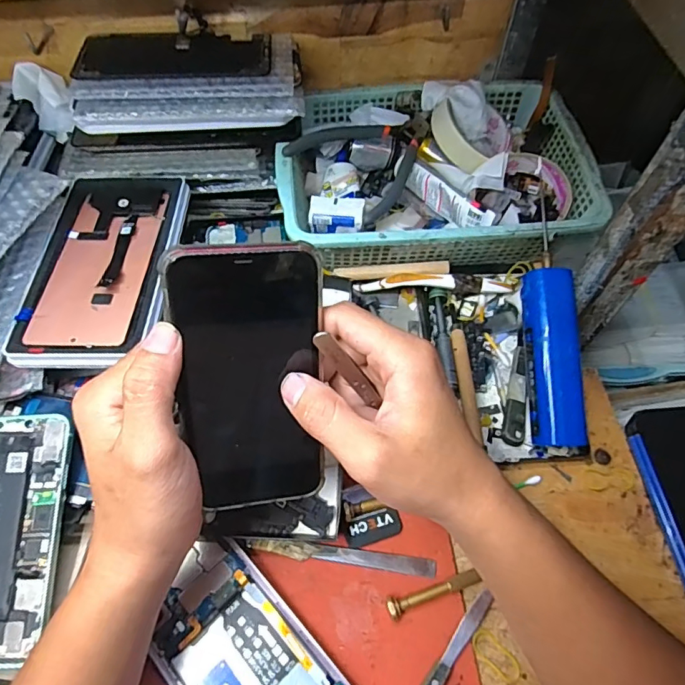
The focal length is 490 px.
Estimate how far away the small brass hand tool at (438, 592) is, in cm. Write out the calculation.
Edges: (387, 611), (477, 572)
Real span across the line of sight ≈ 6.3 cm
Apparent span = √((477 - 387)² + (611 - 572)²) = 98 px
Depth = focal length · real span / apparent span = 490 · 6.3 / 98 = 31.5 cm
